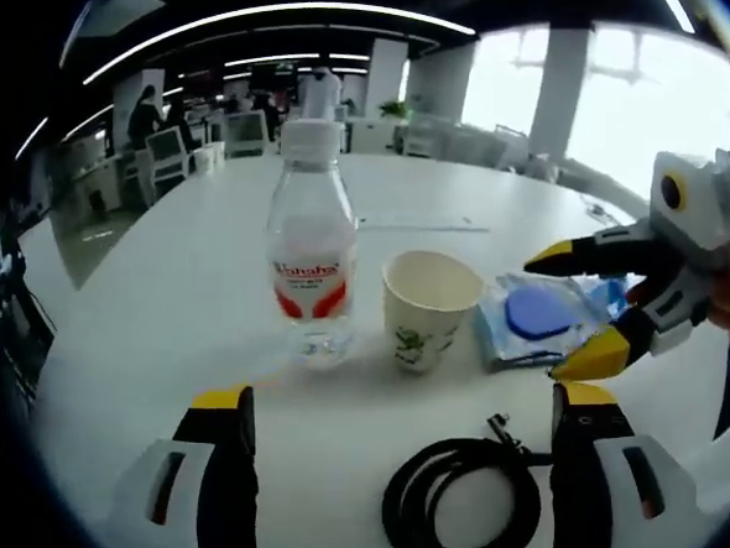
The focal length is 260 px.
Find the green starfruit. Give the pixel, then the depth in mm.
There isn't a green starfruit in this view.
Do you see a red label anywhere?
Yes
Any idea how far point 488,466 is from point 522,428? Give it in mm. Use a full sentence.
Measured point to point, point 488,466 and point 522,428 are 48 mm apart.
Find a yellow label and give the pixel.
I don't see any yellow label in this image.
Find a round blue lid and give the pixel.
541,318
